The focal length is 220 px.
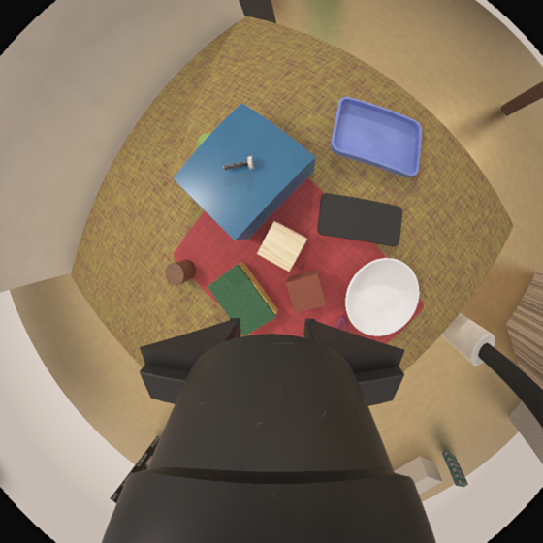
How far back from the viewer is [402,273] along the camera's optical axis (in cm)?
33.6

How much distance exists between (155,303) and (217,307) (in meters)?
0.163

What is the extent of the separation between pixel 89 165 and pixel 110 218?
159 mm

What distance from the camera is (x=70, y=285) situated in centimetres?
145.4

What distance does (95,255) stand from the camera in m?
0.462

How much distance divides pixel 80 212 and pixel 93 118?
0.277 m

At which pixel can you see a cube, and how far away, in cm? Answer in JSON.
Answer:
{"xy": [305, 291], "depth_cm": 33.1}

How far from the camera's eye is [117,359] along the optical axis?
1475mm

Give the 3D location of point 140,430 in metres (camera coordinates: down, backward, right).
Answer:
(1.848, -1.696, -1.532)

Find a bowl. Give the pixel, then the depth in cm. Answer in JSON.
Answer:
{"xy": [382, 297], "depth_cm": 35.9}

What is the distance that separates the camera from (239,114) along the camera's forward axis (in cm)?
27.4

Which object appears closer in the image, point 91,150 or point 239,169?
point 239,169

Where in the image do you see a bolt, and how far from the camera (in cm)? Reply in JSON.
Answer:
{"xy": [241, 164], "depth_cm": 27.7}

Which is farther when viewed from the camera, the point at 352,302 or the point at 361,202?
the point at 352,302

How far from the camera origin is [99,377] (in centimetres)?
163.1

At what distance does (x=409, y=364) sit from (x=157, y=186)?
0.674 meters

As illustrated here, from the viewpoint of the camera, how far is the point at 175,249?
1.358 ft

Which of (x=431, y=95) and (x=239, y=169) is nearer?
(x=239, y=169)

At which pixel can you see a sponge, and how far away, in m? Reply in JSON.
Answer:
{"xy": [243, 298], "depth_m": 0.368}

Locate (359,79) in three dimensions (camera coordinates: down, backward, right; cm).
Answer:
(-39.2, -28.8, 17.9)

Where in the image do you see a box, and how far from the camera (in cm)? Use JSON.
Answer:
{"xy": [243, 184], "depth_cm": 29.4}

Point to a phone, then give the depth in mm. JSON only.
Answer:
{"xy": [360, 219], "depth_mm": 339}

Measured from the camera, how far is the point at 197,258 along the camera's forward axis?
40.8 centimetres
